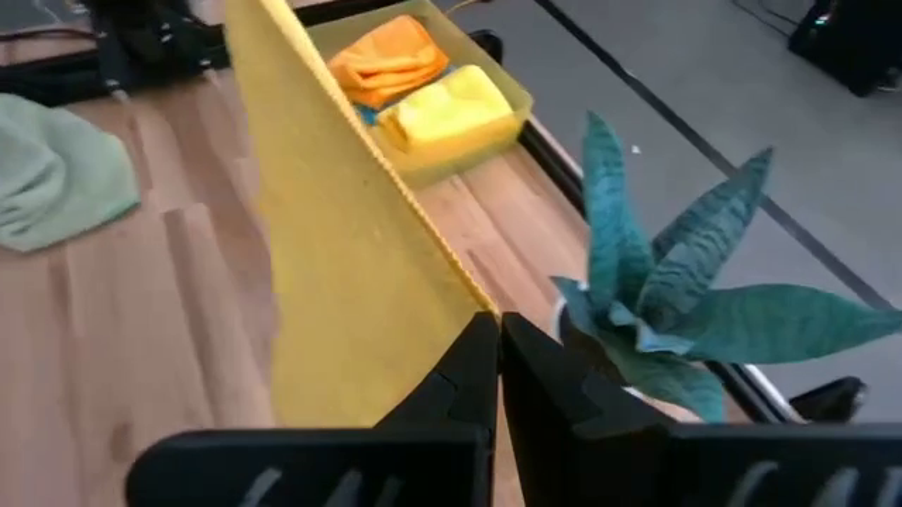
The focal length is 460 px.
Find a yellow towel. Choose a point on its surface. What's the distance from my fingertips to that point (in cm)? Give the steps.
Where the fingertips would meet: at (504, 333), depth ~ 10.9 cm
Yellow towel: at (458, 104), depth ~ 51.5 cm
Forward = object depth - fingertip depth = 51.5 - 10.9 = 40.6 cm
Right of the fingertips ~ -1.2 cm
Down from the fingertips ~ -18.9 cm
Total distance = sqrt(forward**2 + right**2 + down**2) = sqrt(40.6**2 + (-1.2)**2 + (-18.9)**2) = 44.8 cm
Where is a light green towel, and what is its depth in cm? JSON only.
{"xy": [66, 175], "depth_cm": 46.7}
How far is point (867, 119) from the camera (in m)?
2.04
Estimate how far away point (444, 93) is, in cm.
51.8
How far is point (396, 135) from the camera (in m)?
0.49
